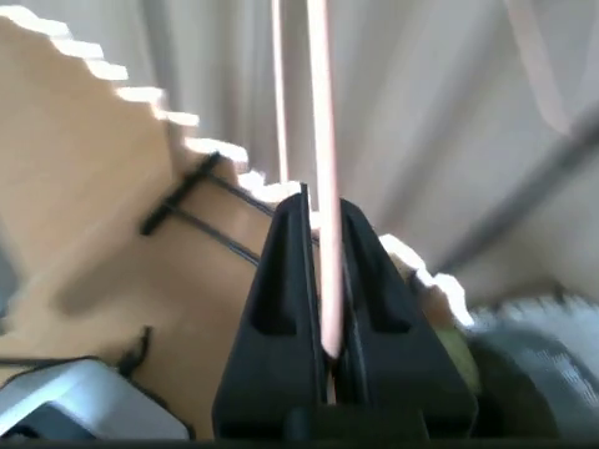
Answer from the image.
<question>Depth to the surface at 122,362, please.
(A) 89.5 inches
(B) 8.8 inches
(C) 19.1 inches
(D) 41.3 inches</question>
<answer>D</answer>
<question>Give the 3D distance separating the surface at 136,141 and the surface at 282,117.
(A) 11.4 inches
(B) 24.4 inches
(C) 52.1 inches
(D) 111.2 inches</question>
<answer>B</answer>
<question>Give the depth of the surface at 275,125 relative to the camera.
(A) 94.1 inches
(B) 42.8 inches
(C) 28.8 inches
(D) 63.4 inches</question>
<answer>B</answer>
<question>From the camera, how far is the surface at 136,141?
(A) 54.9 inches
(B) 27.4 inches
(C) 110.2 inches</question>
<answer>A</answer>
